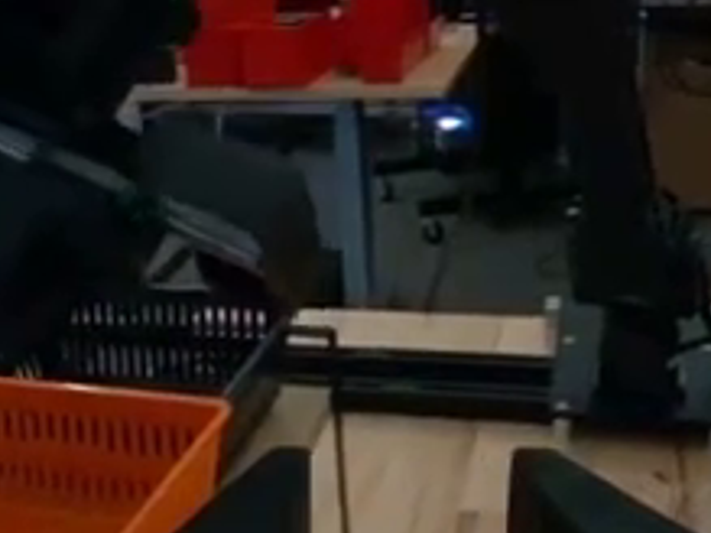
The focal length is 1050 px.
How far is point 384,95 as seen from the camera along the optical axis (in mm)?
2309

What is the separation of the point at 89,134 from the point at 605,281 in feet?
1.79

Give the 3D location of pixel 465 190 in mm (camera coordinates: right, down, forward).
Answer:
(394, -270, 3822)

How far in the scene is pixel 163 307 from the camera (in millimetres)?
542

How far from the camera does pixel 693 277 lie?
2.367ft

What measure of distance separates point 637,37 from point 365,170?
2.11m

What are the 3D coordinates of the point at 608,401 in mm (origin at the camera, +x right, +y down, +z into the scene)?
(182, 98, 760)

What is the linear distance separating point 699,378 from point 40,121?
605 mm

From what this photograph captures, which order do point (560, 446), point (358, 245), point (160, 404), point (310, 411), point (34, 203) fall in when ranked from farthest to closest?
point (358, 245), point (560, 446), point (310, 411), point (160, 404), point (34, 203)

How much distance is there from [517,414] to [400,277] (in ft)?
8.19

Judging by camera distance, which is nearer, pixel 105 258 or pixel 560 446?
pixel 105 258

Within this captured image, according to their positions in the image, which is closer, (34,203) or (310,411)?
(34,203)

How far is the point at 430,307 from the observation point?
308.3cm

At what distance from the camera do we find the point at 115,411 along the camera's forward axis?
40.7 cm

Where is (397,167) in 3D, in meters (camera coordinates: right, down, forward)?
(0.151, -0.356, 3.869)

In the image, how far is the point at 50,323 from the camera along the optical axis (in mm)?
247

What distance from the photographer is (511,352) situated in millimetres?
851

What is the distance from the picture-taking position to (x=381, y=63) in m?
2.41

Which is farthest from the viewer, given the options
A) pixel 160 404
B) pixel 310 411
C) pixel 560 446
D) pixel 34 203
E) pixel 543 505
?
pixel 560 446

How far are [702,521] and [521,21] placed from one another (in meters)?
0.33

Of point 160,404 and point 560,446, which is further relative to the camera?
point 560,446

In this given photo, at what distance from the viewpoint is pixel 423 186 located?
3.95 m

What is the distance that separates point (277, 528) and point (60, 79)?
0.18 m
